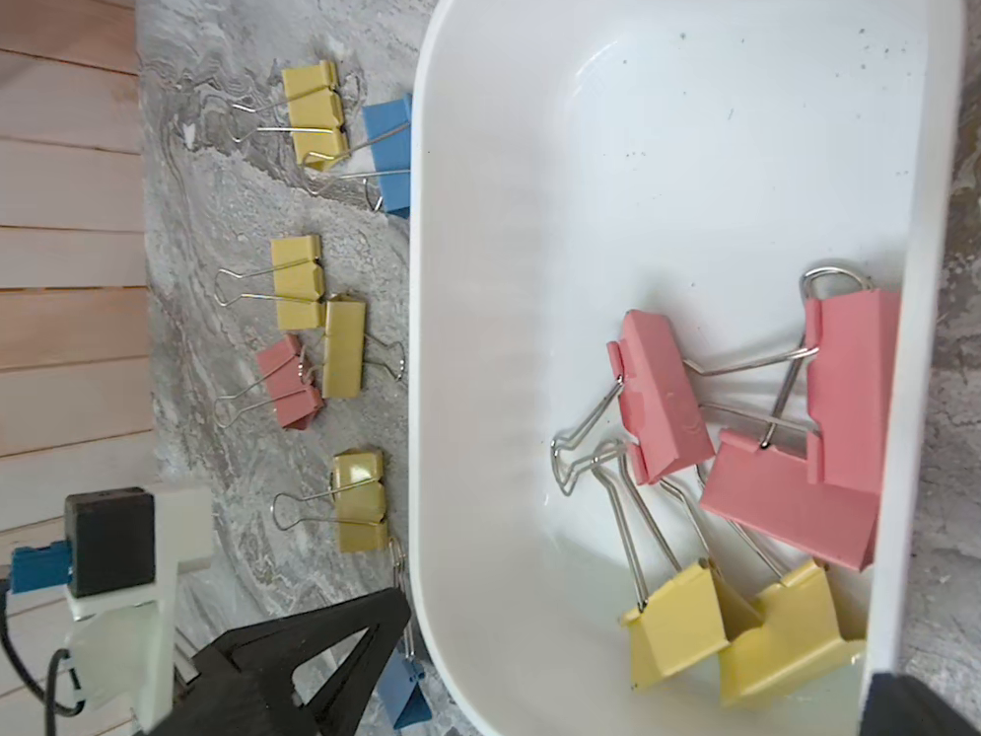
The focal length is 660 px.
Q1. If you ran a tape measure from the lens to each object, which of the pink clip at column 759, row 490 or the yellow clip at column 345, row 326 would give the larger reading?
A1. the yellow clip

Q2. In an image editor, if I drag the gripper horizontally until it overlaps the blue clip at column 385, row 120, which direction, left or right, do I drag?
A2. left

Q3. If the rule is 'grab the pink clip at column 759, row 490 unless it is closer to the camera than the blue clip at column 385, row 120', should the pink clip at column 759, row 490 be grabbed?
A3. no

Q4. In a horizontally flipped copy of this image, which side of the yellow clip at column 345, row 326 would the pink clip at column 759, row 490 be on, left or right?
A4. left

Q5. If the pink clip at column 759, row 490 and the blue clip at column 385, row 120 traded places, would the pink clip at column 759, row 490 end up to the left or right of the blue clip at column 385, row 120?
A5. left

